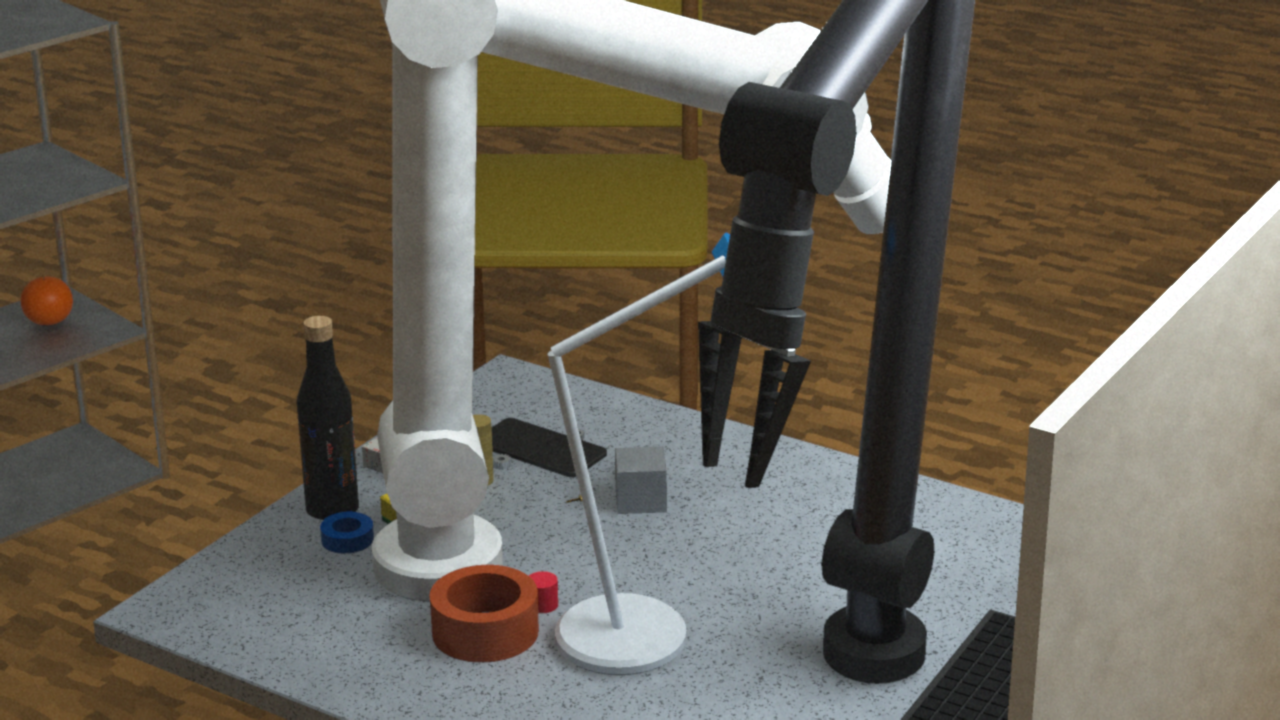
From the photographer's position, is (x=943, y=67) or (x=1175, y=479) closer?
(x=1175, y=479)

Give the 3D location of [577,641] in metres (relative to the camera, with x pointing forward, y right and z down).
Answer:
(2.369, -0.063, 0.283)

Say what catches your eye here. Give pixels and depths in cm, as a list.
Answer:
- phone (541, 446): 275.2 cm

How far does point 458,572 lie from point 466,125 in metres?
0.472

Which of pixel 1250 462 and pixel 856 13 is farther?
pixel 1250 462

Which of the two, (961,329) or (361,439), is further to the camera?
(961,329)

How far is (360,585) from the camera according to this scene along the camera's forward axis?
98.43 inches

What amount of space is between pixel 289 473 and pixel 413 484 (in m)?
1.635

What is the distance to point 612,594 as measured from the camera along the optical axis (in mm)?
2368

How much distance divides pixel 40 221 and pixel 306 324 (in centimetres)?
262.0

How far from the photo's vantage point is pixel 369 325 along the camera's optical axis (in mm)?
4517

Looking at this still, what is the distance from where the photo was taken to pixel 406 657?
7.802 ft

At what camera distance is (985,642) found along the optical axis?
2.364 m

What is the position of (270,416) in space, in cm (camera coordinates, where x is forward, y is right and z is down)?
(418.9, -65.7, 10.1)

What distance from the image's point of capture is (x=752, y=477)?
1962 mm

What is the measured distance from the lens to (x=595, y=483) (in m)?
2.690

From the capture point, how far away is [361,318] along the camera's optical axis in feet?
14.912

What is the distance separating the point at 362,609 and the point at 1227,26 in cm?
415.9
